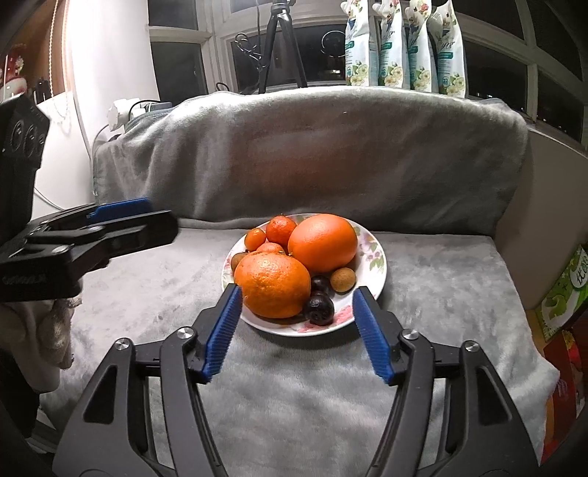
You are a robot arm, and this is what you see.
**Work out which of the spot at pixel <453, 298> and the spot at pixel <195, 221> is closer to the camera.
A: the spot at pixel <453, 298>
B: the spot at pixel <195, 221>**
A

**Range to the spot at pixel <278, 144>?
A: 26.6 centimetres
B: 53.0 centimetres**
A

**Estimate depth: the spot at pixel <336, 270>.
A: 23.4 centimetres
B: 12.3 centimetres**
A

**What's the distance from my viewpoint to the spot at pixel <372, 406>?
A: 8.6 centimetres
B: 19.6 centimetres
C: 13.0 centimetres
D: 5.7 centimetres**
C

